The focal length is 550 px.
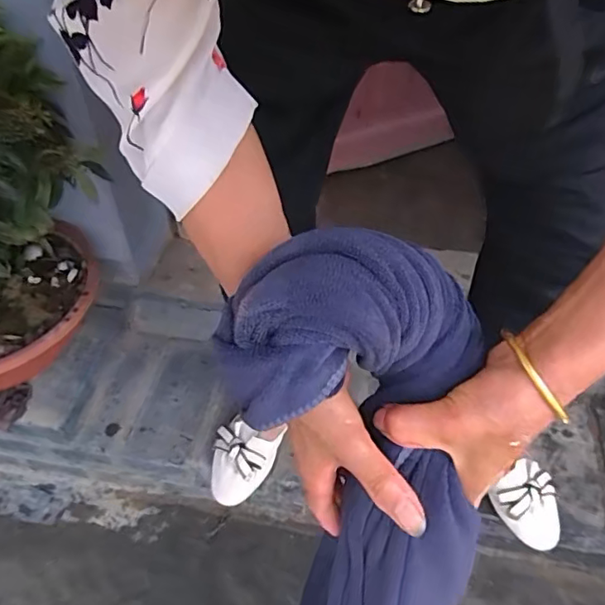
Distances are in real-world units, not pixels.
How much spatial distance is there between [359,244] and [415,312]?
0.048m

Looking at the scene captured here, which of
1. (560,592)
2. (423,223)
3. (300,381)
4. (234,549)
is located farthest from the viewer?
(423,223)

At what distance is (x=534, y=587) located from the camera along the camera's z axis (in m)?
0.839

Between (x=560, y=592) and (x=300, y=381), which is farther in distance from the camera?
(x=560, y=592)

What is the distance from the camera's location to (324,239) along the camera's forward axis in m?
0.289

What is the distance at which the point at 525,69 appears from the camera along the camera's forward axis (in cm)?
45.3

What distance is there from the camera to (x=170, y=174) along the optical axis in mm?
324

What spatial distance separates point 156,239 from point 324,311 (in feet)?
2.865

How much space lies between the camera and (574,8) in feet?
1.264

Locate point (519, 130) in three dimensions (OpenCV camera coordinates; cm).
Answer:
(20.6, -16.4, 50.4)

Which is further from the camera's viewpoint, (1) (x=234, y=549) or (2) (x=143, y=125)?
(1) (x=234, y=549)

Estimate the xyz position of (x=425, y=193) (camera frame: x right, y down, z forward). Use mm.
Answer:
(312, -277, 1356)

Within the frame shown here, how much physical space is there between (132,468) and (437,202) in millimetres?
914

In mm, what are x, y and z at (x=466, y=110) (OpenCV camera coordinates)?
(157, -184, 508)

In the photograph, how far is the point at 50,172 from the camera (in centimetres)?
63.6

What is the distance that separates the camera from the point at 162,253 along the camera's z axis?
3.712 feet

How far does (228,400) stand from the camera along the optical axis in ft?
3.124

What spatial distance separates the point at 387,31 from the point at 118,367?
2.507 feet

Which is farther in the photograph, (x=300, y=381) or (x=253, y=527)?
(x=253, y=527)

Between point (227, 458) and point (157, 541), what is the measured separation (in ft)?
0.704

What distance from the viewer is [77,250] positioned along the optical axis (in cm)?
92.9

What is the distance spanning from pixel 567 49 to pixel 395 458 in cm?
32.4

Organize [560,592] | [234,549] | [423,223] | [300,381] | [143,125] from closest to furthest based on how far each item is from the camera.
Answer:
[300,381]
[143,125]
[560,592]
[234,549]
[423,223]
